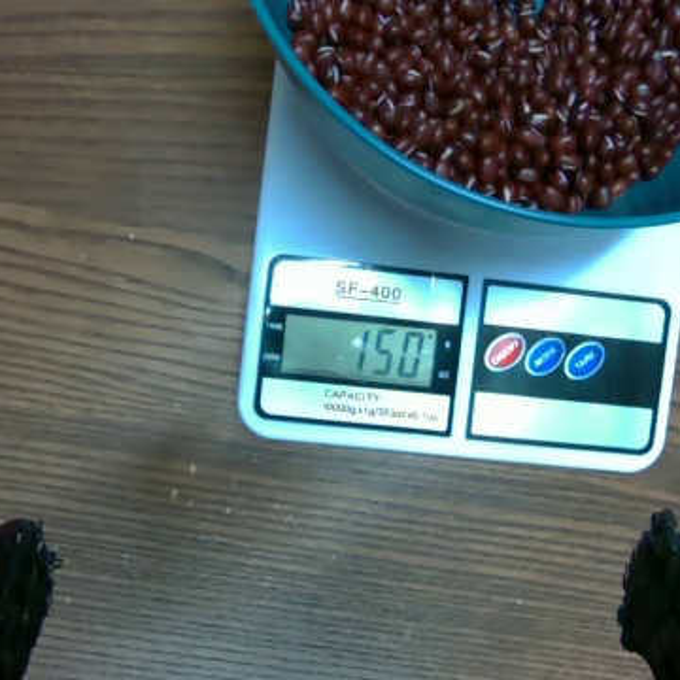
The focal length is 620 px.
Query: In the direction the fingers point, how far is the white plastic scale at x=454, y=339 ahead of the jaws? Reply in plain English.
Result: Projected onto the approach axis, the distance from the fingertips to the white plastic scale at x=454, y=339 comes to 12.0 cm.
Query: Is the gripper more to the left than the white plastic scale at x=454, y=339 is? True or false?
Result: True.
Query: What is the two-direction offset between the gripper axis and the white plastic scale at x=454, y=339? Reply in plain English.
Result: The sideways and vertical offset from the gripper's axis to the white plastic scale at x=454, y=339 is 3.6 cm to the right and 2.0 cm down.
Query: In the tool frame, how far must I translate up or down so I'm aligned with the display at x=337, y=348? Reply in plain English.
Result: The gripper's vertical error to the display at x=337, y=348, expressed in its own frame, is 2.2 cm down.
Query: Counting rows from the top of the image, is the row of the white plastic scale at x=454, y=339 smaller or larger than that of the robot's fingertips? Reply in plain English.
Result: The row number is smaller for the white plastic scale at x=454, y=339.
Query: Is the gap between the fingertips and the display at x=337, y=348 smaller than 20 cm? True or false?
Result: True.
